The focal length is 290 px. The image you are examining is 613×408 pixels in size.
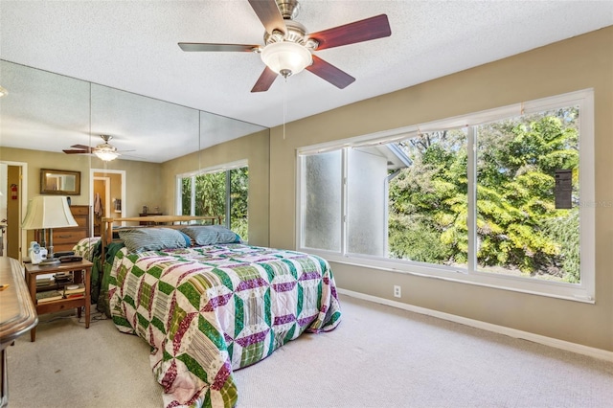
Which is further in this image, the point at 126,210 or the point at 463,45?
the point at 126,210

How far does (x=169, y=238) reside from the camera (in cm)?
310

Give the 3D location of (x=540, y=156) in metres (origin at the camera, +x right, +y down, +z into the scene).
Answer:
(2.04, -0.41, 2.54)

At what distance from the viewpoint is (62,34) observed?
2250 mm

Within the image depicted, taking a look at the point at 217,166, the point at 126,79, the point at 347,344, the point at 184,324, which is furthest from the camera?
the point at 217,166

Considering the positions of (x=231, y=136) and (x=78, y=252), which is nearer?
(x=78, y=252)

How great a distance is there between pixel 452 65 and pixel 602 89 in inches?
44.1

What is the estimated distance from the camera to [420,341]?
8.15ft

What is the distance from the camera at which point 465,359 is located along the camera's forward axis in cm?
219

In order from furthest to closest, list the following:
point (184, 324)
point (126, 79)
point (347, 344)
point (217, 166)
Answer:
point (217, 166)
point (126, 79)
point (347, 344)
point (184, 324)

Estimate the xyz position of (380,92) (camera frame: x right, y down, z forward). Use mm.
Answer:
(871, -1309, 3424)

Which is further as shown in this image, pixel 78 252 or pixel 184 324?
pixel 78 252

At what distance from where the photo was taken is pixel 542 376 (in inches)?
77.6

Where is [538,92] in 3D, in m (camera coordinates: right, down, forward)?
(1.98, -0.95, 2.48)

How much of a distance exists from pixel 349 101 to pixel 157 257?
9.23ft

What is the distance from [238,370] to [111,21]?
2.64m

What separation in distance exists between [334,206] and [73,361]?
3120 millimetres

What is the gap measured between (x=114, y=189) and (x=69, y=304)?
4.16 feet

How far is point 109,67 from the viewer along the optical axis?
2.78 metres

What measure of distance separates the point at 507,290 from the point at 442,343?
2.57 feet

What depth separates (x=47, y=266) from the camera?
2.55 metres

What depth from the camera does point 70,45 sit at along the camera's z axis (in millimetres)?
2408

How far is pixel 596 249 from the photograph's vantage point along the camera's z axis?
2.23 m
